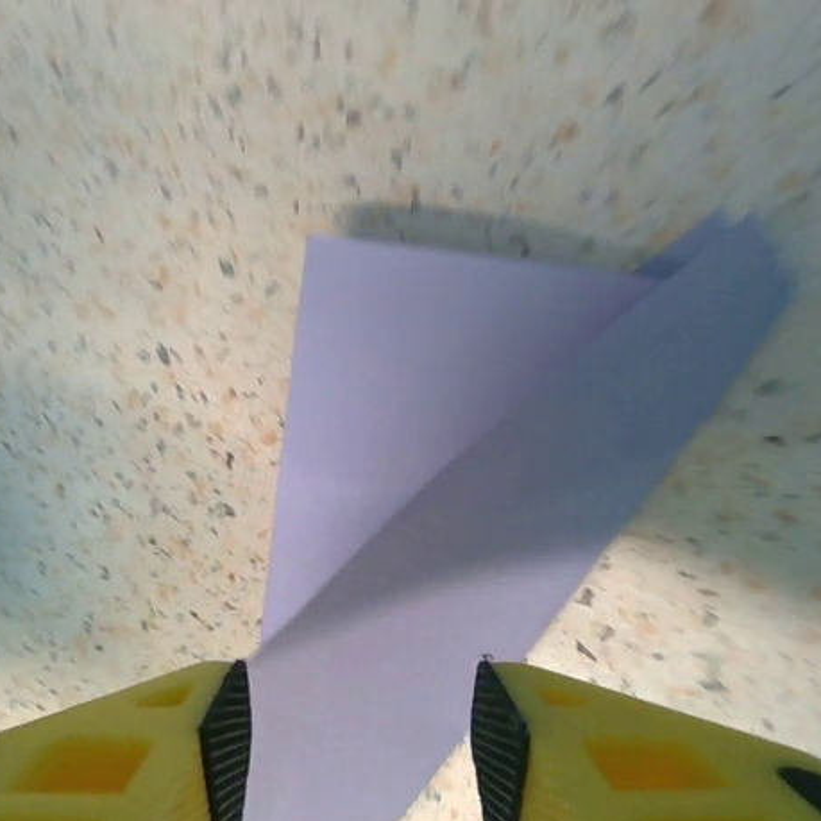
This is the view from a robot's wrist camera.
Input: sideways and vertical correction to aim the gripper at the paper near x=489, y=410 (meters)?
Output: Right by 0.023 m / up by 0.021 m
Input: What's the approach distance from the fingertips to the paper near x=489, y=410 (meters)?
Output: About 0.047 m
